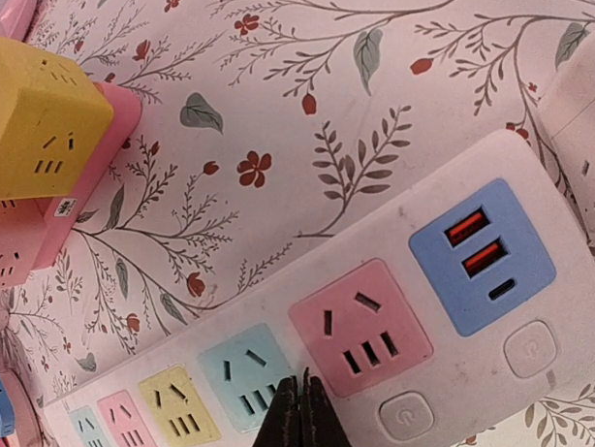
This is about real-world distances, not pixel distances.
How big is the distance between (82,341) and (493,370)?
230 mm

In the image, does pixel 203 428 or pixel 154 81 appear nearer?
pixel 203 428

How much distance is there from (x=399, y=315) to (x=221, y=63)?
5.64 inches

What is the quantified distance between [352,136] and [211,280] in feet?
0.29

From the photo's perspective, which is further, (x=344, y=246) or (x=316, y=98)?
(x=316, y=98)

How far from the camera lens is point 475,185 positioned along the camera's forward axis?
82 mm

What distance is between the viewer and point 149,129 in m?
0.17

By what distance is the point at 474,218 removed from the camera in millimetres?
82

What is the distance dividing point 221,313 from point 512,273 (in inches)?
3.60

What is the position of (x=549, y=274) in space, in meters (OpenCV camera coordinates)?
(0.070, 0.014, 0.072)

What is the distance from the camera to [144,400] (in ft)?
0.39

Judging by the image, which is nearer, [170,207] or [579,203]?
[579,203]

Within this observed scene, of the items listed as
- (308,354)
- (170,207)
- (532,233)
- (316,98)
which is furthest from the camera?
(170,207)

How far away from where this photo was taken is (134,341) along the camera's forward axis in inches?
6.40

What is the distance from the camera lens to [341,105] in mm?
129

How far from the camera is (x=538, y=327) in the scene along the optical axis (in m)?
0.07

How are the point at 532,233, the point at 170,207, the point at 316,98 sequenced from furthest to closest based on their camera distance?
the point at 170,207 > the point at 316,98 > the point at 532,233

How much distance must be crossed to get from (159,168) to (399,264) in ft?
0.43

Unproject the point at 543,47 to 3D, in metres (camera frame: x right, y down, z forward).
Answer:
(0.104, -0.074, 0.099)

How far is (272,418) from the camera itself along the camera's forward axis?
6.9cm

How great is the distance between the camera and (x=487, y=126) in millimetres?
108

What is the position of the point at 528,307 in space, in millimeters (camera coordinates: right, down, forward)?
(64, 23, 74)

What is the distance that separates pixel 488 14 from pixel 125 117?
0.622 feet
